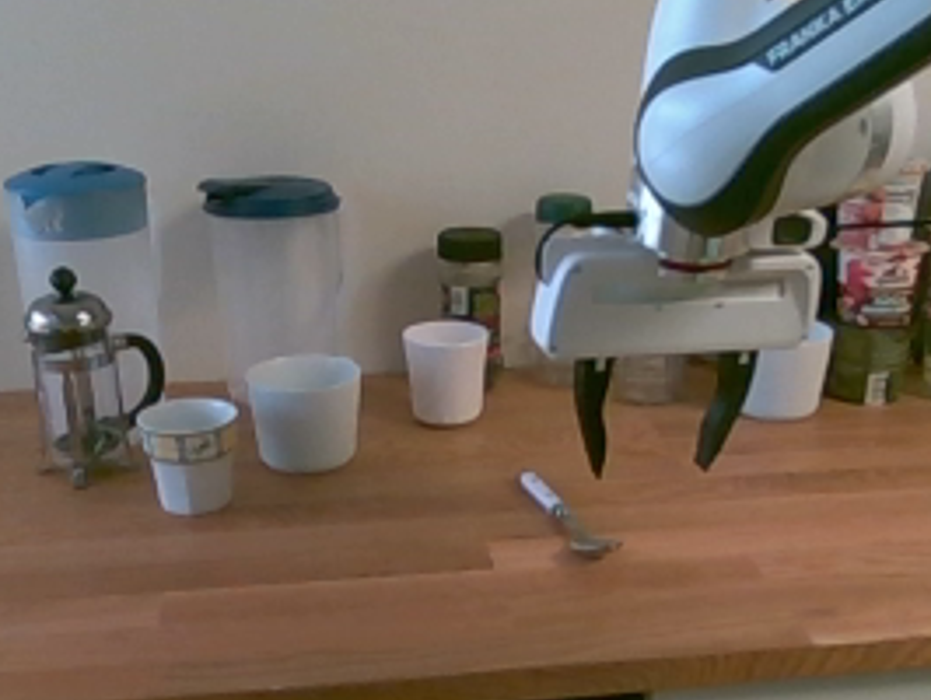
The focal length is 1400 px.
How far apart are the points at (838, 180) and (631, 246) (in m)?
0.16
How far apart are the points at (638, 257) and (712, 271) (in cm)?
5.0
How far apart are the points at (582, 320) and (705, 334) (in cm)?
9.1
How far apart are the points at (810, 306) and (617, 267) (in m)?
0.15
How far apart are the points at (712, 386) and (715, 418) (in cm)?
2.3
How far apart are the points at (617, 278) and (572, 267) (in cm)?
3.3
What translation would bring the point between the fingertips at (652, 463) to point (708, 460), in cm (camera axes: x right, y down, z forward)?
4.1, -0.2, -0.1
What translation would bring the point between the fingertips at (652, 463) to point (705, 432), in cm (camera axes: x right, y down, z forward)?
3.9, -2.3, 0.1
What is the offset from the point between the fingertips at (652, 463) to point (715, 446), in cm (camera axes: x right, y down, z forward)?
4.5, -1.2, -0.7
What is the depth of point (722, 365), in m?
0.99
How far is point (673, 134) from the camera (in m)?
0.75
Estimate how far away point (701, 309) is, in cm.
95.0
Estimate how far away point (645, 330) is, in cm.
94.7
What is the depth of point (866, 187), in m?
0.82
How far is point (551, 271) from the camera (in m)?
0.92
